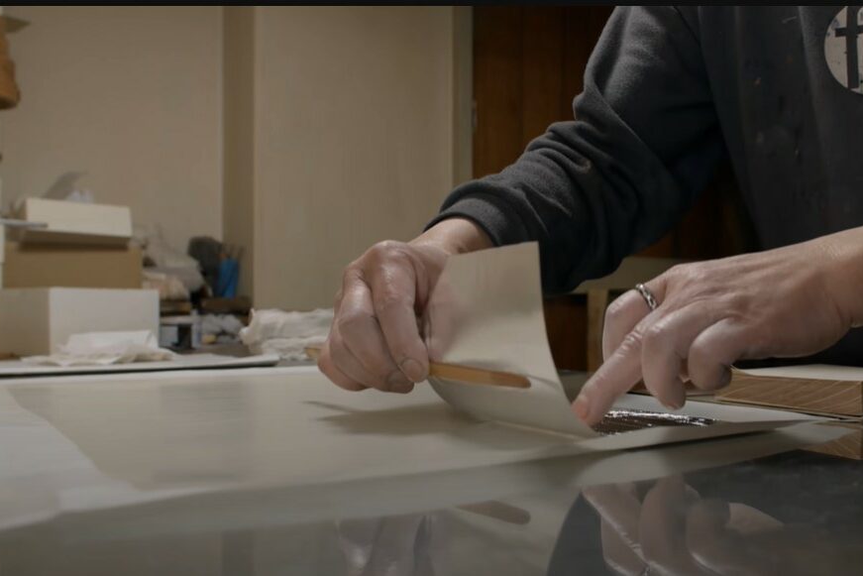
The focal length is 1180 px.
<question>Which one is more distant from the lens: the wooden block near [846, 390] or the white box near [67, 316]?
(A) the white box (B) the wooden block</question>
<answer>A</answer>
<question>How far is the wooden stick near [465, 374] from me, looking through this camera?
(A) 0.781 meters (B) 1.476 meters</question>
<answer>A</answer>
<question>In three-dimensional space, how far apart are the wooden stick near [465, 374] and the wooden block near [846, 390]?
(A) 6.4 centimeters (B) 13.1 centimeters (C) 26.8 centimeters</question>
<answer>C</answer>
